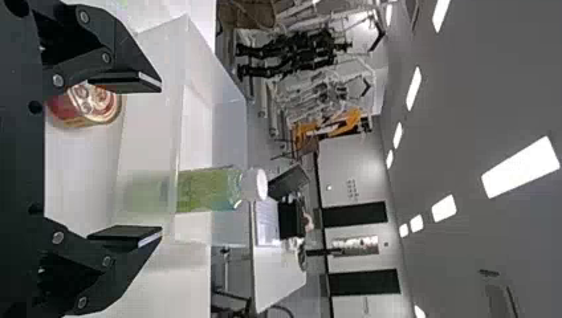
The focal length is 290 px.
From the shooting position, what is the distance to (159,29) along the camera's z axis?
40.5 cm

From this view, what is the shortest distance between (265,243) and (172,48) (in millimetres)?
1059

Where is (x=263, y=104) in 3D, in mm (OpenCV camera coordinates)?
(-322, -797, 4266)

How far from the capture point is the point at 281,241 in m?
1.559

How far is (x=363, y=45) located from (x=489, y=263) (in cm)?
369.2

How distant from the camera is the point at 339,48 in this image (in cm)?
317.1

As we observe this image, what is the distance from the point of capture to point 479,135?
128.39 inches

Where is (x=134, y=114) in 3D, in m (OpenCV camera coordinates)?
(-0.200, -0.058, 0.381)

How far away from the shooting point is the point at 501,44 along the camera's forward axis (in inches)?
107.97

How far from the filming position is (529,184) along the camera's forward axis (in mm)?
2492

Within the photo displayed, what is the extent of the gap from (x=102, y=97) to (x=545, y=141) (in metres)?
2.950

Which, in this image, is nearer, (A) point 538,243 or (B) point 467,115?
(A) point 538,243

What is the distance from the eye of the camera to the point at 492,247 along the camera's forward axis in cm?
314.1

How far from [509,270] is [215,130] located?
11.467 feet

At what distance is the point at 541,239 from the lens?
2400mm

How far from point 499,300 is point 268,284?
316.0 centimetres

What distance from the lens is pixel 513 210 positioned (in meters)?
2.731

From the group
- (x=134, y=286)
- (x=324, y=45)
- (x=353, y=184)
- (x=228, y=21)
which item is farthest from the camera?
(x=353, y=184)

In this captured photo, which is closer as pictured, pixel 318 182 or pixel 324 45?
pixel 324 45

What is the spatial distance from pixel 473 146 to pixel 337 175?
13.768 ft

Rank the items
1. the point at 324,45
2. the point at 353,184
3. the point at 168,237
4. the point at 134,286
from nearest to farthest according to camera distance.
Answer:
1. the point at 168,237
2. the point at 134,286
3. the point at 324,45
4. the point at 353,184

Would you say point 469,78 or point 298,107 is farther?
point 298,107

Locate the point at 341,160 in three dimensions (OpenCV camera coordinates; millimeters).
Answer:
(1465, 82, 7493)
